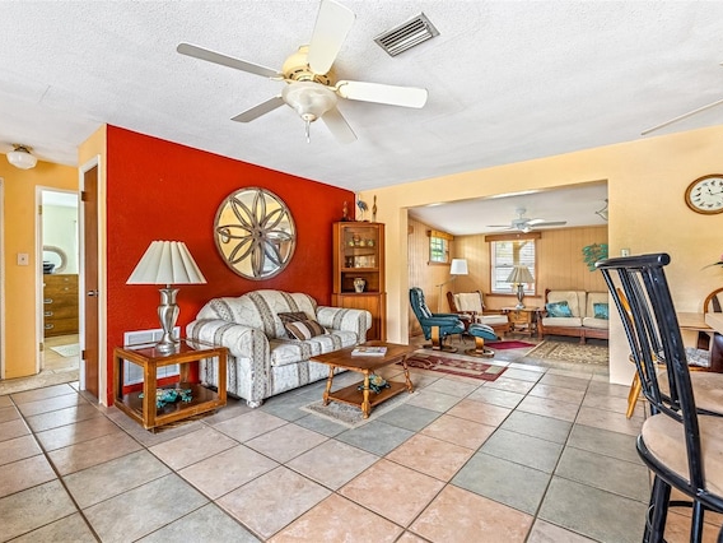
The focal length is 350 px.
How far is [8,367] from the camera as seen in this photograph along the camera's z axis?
3.69 meters

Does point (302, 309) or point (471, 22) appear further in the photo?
point (302, 309)

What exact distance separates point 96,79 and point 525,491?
11.4 feet

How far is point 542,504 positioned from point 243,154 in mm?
3796

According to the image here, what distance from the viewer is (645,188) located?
318 centimetres

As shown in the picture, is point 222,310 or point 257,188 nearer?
point 222,310

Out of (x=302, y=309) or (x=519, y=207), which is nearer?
(x=302, y=309)

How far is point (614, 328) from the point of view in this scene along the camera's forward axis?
3.35 meters

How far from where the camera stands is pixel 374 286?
5.08m

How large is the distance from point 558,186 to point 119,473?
4.33m

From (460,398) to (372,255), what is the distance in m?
2.55

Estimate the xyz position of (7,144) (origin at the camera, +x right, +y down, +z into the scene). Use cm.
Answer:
(-341, -122, 343)

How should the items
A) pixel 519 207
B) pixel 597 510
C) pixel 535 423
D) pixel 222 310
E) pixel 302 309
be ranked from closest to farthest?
1. pixel 597 510
2. pixel 535 423
3. pixel 222 310
4. pixel 302 309
5. pixel 519 207

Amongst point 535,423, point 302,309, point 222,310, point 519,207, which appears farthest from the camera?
point 519,207

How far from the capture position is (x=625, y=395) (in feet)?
9.82

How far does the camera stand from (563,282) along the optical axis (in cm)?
687

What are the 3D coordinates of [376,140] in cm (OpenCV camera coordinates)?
(14, -124, 330)

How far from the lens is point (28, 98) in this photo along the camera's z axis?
2.54 meters

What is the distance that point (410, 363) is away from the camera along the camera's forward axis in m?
4.21

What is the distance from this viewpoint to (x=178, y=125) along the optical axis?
2.97 metres

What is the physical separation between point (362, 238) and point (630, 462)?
378 centimetres

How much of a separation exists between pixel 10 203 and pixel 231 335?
300cm

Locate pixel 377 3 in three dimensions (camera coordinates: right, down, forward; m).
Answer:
(0.08, -1.24, 1.60)
